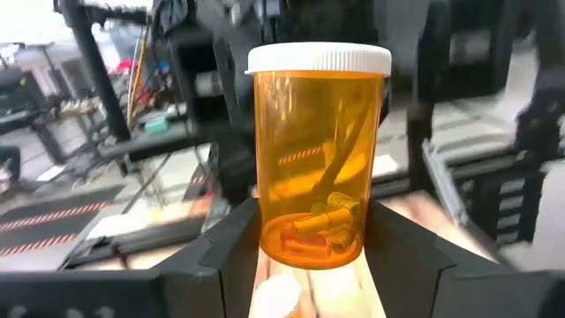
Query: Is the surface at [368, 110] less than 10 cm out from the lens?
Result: Yep.
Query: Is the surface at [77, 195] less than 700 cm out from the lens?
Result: Yep.
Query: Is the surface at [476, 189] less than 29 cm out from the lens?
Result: Nope.
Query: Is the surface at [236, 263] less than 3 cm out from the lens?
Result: Nope.
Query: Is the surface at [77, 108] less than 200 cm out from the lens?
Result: Nope.
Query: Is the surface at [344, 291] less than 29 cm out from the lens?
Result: Nope.
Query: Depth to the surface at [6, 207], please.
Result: 338.3 cm.
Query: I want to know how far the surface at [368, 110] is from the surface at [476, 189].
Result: 59.9 cm.
